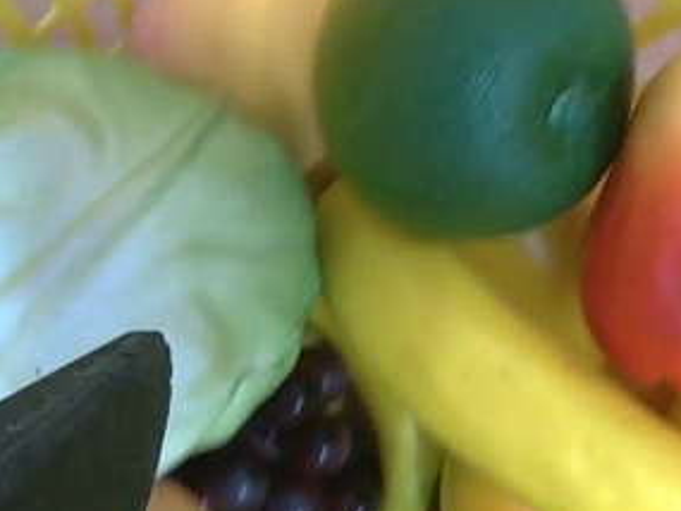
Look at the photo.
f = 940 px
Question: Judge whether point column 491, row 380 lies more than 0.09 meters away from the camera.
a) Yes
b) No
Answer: a) Yes

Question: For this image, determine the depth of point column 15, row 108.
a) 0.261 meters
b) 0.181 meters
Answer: b) 0.181 meters

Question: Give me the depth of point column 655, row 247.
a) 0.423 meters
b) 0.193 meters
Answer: b) 0.193 meters

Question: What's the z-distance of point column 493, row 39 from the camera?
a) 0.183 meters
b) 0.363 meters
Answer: a) 0.183 meters

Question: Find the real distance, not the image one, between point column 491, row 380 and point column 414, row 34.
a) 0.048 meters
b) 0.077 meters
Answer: b) 0.077 meters

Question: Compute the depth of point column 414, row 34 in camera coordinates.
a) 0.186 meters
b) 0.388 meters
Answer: a) 0.186 meters

